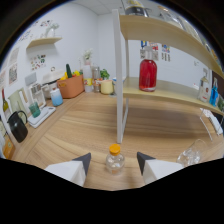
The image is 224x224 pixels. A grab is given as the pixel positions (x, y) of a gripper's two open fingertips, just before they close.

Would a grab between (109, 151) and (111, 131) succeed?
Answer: No

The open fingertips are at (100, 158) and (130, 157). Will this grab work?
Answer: Yes

